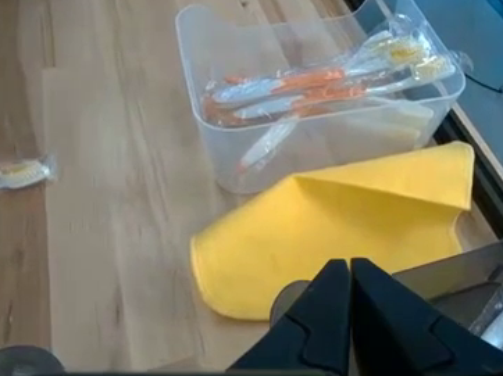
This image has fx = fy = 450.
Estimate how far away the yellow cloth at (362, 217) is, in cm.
31.2
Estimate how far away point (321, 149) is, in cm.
37.3
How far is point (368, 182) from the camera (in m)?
0.32
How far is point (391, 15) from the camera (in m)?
0.38
